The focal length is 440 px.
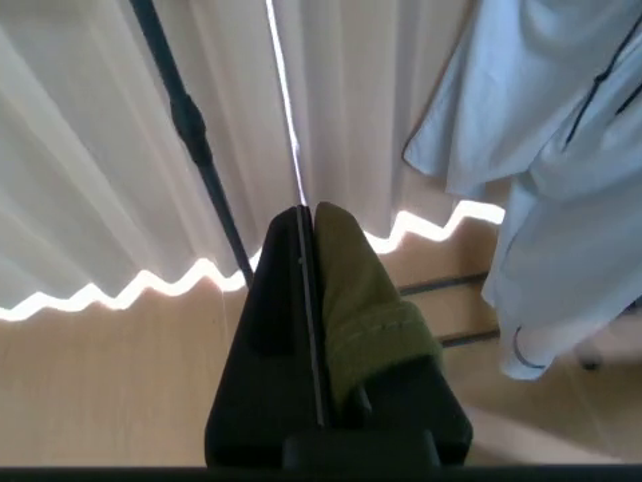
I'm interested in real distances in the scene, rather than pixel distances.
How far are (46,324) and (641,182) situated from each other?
4.790 ft

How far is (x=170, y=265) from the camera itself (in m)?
1.247

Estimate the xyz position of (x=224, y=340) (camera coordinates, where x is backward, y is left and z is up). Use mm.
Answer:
(-1203, 274, -279)

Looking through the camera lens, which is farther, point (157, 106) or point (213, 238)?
point (213, 238)

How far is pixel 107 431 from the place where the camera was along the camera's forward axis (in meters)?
1.095

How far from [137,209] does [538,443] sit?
1085 millimetres

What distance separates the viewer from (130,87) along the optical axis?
28.45 inches

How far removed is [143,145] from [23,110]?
21.4 cm

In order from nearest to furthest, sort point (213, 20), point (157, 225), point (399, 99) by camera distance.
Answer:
point (213, 20) < point (399, 99) < point (157, 225)

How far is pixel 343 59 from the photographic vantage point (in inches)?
29.53

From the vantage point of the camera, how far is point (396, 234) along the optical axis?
131.7 centimetres

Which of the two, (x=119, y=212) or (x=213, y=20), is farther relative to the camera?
(x=119, y=212)

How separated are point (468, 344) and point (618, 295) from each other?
0.453 metres

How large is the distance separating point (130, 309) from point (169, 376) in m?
0.250

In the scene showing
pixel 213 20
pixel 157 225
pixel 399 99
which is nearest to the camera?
pixel 213 20

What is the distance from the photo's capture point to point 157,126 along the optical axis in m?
0.810

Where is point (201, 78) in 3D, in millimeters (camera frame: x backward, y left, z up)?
(-716, 203, 275)

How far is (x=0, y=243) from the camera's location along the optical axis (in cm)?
96.7

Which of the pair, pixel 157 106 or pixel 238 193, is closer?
pixel 157 106

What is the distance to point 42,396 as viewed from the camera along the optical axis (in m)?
1.142

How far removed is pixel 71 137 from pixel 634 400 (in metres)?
1.362

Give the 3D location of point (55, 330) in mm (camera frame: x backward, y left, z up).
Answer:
(-1235, 801, -269)

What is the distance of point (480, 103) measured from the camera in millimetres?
760
